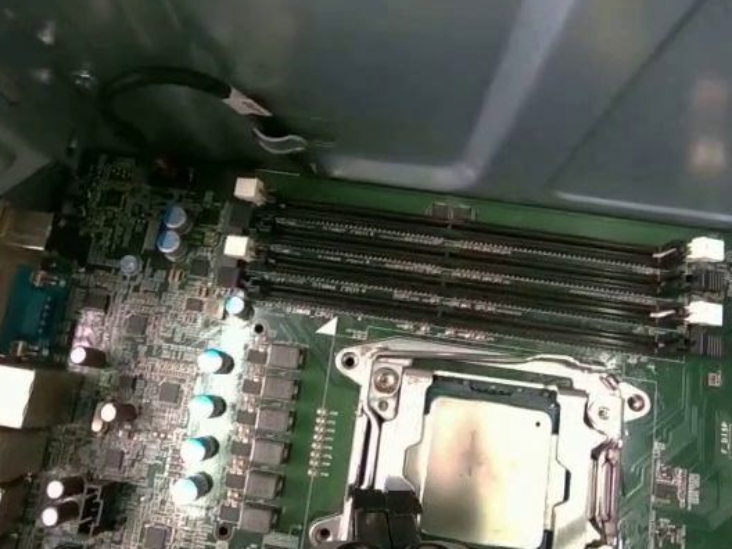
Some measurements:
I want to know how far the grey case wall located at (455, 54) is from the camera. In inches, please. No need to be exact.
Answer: Roughly 5 in from the viewpoint.
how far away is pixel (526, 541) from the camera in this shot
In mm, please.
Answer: I'd say 165 mm.
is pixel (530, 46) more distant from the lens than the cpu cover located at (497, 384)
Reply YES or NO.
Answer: NO.
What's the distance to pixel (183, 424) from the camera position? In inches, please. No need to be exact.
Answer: That's 7 in.
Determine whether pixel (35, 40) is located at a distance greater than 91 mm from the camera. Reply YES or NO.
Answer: YES.
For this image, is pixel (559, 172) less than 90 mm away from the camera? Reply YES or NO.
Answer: NO.
